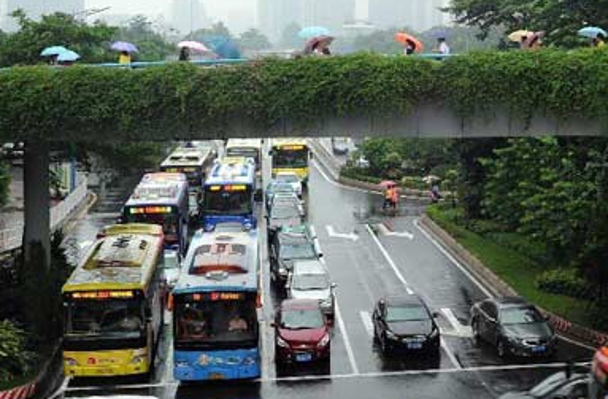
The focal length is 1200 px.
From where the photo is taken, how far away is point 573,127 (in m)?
27.6

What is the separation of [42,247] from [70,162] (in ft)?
75.0

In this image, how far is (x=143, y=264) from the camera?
93.9 feet

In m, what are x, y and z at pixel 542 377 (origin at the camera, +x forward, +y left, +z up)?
(27.01, -5.39, -4.03)

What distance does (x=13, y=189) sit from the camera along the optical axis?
64.5m

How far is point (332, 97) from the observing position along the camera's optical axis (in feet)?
91.2

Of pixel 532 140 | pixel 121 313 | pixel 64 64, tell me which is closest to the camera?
pixel 121 313

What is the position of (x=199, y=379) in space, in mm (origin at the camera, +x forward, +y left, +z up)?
(26426, 2301, -3943)

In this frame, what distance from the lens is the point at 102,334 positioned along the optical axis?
2649 centimetres

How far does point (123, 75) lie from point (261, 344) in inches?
303

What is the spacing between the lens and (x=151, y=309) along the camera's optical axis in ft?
91.4

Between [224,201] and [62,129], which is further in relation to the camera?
[224,201]

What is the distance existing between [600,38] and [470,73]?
20.6ft

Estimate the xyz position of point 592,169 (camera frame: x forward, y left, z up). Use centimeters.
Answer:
(3407, -826, 86)

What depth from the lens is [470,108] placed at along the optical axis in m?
27.6

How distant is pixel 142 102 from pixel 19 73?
3199mm

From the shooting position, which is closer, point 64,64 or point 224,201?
point 64,64

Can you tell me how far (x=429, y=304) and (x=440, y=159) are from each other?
32893 millimetres

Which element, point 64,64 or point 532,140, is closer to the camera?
point 64,64

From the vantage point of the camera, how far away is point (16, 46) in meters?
50.3

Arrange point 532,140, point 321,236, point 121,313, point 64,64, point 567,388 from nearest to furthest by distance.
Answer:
point 567,388 → point 121,313 → point 64,64 → point 532,140 → point 321,236

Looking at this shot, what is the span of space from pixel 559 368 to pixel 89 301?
1084 centimetres

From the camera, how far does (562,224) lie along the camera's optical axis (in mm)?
33843
